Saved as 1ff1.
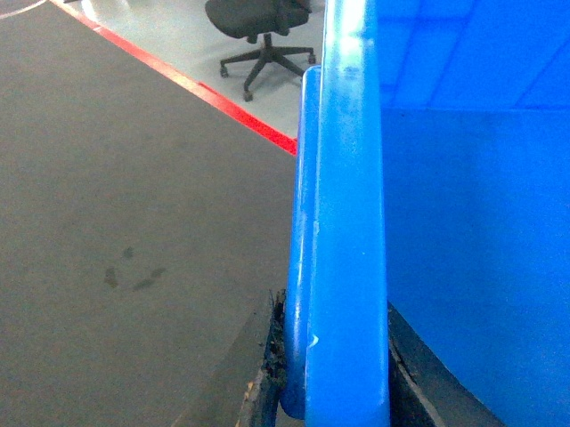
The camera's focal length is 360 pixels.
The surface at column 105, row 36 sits 34.5 inches from the camera.
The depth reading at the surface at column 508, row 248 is 9.7 inches.
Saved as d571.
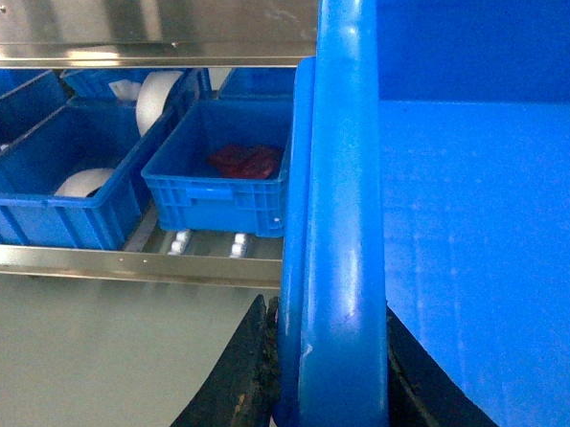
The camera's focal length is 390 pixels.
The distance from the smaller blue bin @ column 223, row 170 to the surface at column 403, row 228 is 33.8 inches.
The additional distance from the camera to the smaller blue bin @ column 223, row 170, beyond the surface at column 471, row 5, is 33.2 inches.
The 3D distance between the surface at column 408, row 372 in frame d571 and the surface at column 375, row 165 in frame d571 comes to 1.7 inches.
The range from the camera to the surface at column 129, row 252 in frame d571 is 33.6 inches.
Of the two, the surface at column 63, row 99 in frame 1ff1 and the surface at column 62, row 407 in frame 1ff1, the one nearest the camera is the surface at column 62, row 407 in frame 1ff1.
